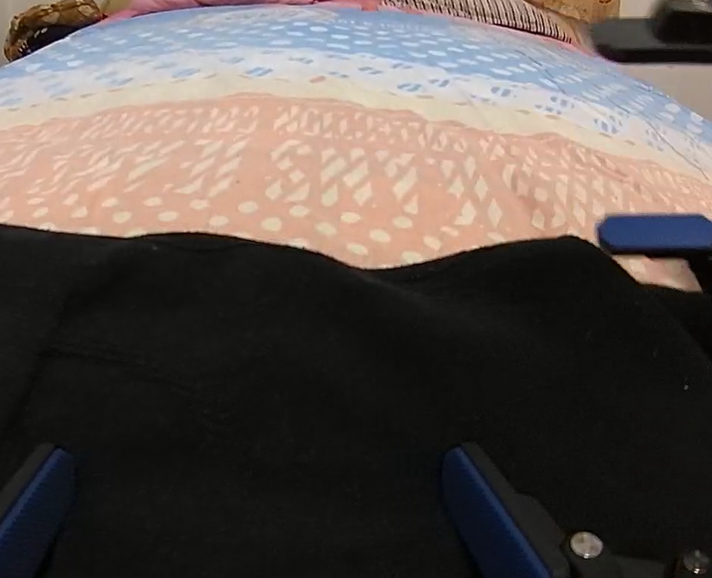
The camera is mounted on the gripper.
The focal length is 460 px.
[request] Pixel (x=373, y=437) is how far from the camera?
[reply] 4.2 in.
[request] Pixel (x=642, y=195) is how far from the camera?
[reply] 10.5 in.
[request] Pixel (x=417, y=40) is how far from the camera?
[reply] 26.7 in.
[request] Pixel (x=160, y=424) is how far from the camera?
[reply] 3.9 in.
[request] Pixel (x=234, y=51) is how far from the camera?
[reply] 18.6 in.
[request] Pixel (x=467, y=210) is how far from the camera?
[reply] 9.1 in.
